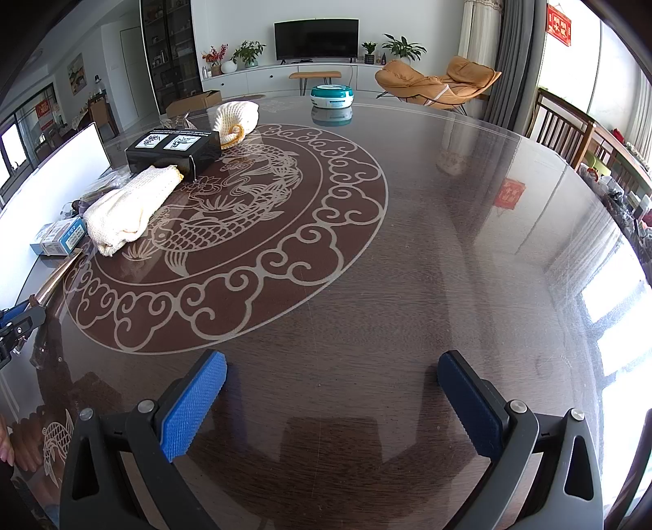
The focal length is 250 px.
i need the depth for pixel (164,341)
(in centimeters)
About 11.9 cm.
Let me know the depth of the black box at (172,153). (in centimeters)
It's roughly 18.8 cm from the lens.
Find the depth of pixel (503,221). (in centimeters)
I'd estimate 18.1 cm.
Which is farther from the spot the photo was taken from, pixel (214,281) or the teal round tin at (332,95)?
The teal round tin at (332,95) sits farther back.
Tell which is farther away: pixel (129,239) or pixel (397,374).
Pixel (129,239) is farther.
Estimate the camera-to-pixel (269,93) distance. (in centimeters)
213.5 cm from the camera.
